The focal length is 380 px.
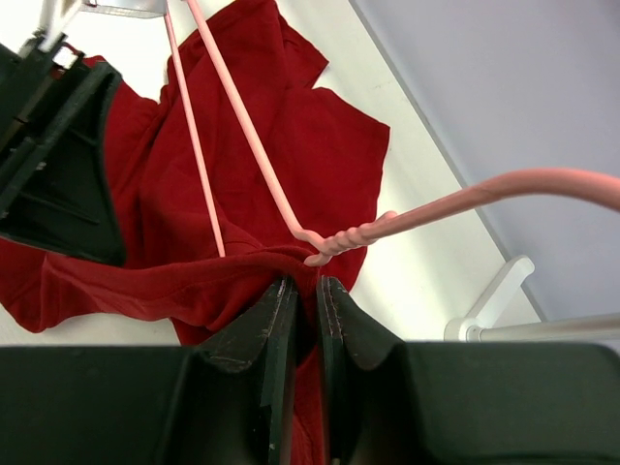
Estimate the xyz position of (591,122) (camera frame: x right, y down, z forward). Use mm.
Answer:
(347, -132, 460)

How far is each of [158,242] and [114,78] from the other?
0.574ft

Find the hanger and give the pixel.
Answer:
(349, 237)

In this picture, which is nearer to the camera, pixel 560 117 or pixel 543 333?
pixel 543 333

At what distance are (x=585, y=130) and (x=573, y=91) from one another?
0.05m

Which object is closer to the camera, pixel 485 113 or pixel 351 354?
pixel 351 354

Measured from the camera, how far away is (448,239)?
556 millimetres

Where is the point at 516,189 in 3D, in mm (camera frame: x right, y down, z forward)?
(47, -9, 85)

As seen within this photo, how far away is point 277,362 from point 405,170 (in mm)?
510

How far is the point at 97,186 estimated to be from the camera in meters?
0.22

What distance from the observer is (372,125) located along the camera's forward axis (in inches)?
21.00

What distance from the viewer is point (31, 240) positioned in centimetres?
19.5

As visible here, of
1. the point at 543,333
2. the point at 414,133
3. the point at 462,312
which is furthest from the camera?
the point at 414,133

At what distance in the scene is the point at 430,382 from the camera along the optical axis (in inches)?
1.23

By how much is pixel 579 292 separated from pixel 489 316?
0.16m

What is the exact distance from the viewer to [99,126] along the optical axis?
204 millimetres

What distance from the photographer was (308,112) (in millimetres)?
474

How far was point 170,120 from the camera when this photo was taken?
0.39 meters
